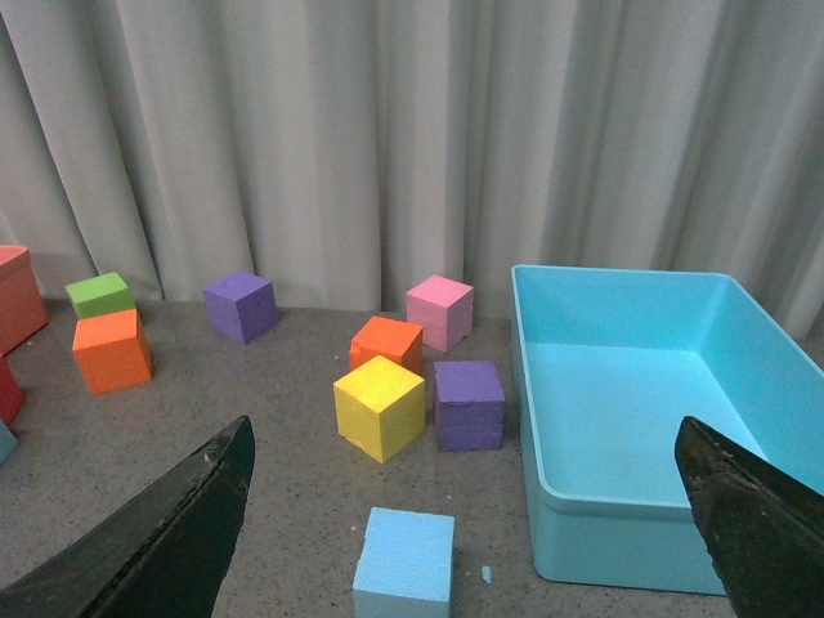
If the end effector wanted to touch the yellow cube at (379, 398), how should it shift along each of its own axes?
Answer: Left by 3.8 centimetres, then down by 21.4 centimetres, then forward by 27.1 centimetres
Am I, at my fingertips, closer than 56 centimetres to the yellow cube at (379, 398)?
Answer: Yes
